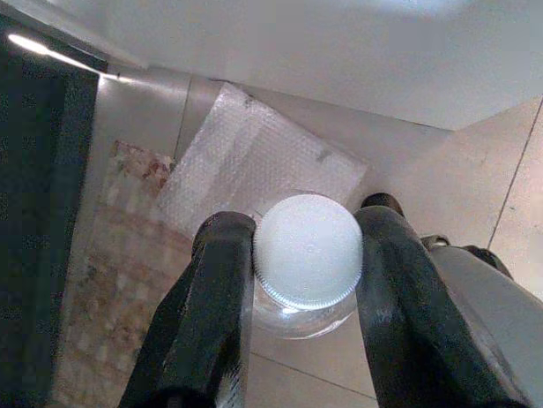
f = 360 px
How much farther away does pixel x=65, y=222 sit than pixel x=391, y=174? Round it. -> Along the optical axis, pixel x=65, y=222 is offset behind pixel x=391, y=174 by 16 cm.
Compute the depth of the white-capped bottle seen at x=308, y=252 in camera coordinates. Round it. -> The distance from the camera to the white-capped bottle seen at x=308, y=252 is 9 cm.
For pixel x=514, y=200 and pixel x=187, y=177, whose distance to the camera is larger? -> Between pixel x=187, y=177 and pixel x=514, y=200, the one that lies farther from the camera is pixel x=187, y=177.
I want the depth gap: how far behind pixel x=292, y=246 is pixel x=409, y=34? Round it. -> Measured from the camera, pixel x=409, y=34 sits behind pixel x=292, y=246 by 20 cm.
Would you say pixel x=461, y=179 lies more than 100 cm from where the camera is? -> No
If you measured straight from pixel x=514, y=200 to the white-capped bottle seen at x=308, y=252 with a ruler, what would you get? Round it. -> The estimated distance from the white-capped bottle seen at x=308, y=252 to pixel x=514, y=200 is 63 cm.
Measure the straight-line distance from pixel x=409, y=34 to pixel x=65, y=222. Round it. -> Pixel x=65, y=222 lies at a distance from pixel x=409, y=34 of about 76 cm.
